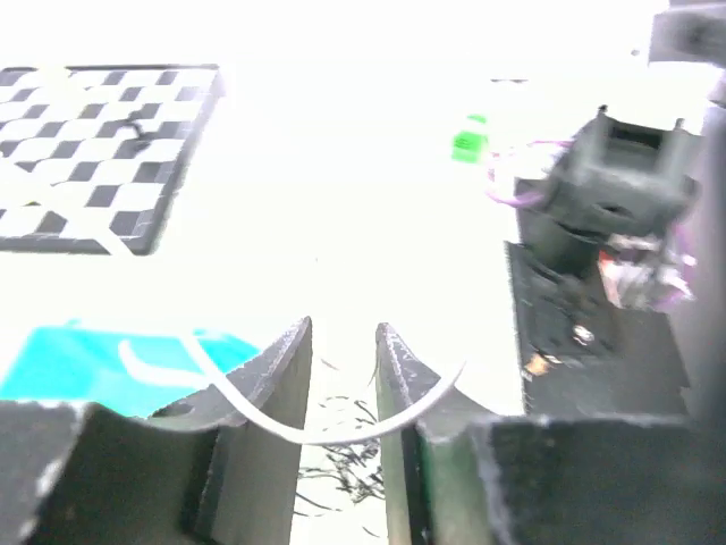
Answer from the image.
A string stretched from the spot at pixel 40,215 to the spot at pixel 220,496 would measure 487mm.
Comparing the spot at pixel 243,97 with the spot at pixel 40,215, the object at greater depth is the spot at pixel 243,97.
Between the spot at pixel 220,496 and the spot at pixel 423,253, the nearer to the camera turns out to be the spot at pixel 220,496.
Going straight from the spot at pixel 243,97 to the spot at pixel 326,348 covers 425mm.
In this image, the depth of the spot at pixel 707,368 is roughly 349mm.
The z-distance from the camera to the spot at pixel 408,321 is 383mm.
The spot at pixel 326,348 lies at roughly 371mm from the camera.
